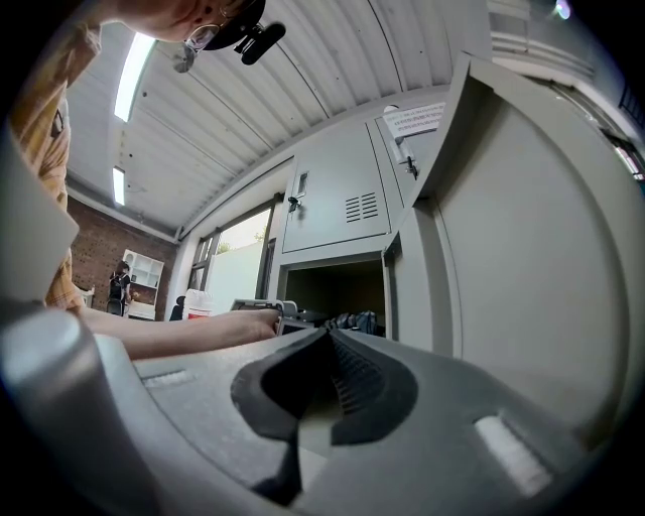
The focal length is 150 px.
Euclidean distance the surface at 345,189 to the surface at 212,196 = 294.0 cm
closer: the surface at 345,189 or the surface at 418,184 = the surface at 418,184
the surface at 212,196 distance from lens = 225.8 cm
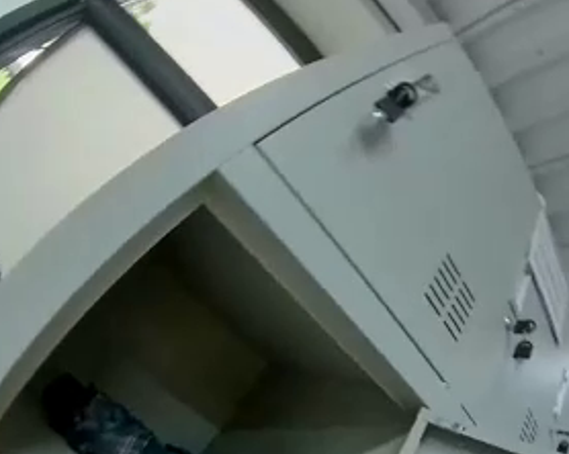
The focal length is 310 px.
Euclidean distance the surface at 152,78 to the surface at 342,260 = 110.0 cm
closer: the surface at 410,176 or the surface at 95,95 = the surface at 410,176
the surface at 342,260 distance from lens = 21.3 cm
